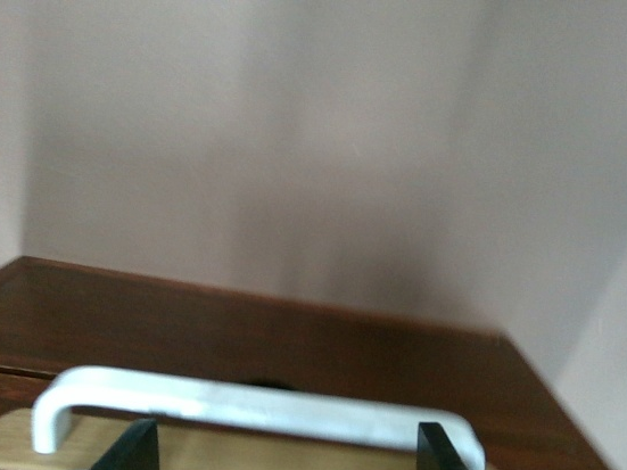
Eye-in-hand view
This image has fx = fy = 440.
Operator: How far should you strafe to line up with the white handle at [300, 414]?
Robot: right by 0.005 m
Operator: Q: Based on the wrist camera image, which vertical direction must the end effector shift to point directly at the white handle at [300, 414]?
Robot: up
